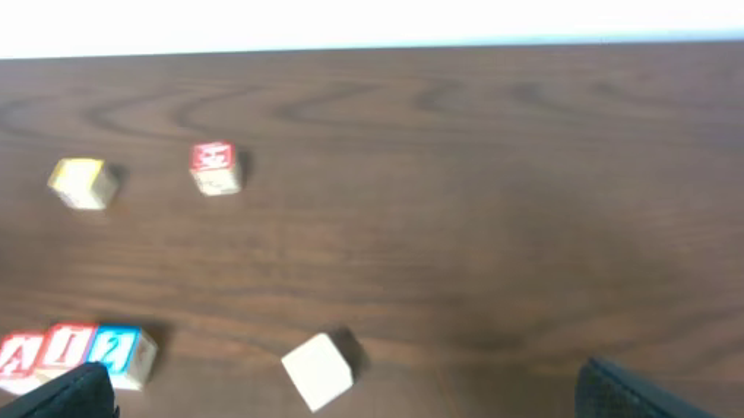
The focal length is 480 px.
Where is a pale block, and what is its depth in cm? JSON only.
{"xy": [319, 370], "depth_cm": 27.9}
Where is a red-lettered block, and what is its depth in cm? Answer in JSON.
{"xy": [10, 374], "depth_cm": 29.1}
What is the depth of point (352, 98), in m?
0.464
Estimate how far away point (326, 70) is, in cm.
49.2
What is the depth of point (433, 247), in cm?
35.8
